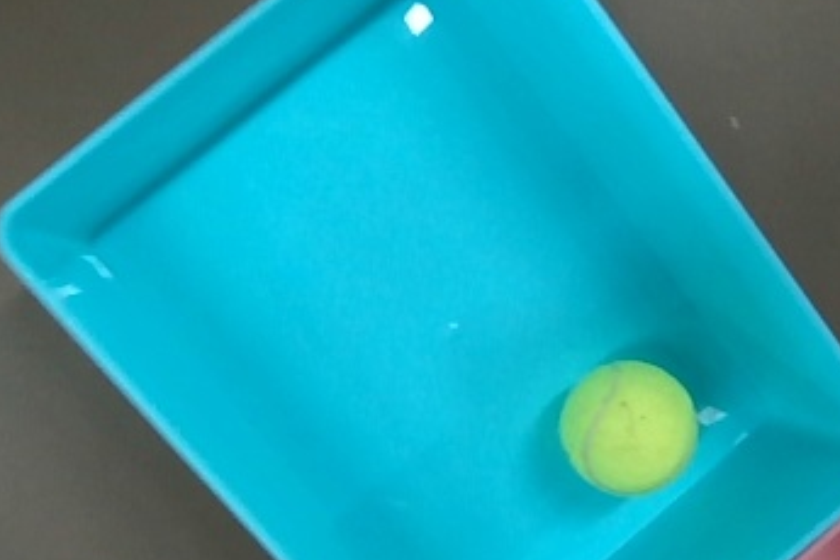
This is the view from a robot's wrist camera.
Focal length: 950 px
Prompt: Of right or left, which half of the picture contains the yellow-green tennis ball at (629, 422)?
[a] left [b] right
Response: [b] right

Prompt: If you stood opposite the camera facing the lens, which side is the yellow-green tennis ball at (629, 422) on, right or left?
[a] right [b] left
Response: [b] left

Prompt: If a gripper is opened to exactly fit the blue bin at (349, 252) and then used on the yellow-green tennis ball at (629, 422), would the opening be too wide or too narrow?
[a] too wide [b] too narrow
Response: [a] too wide

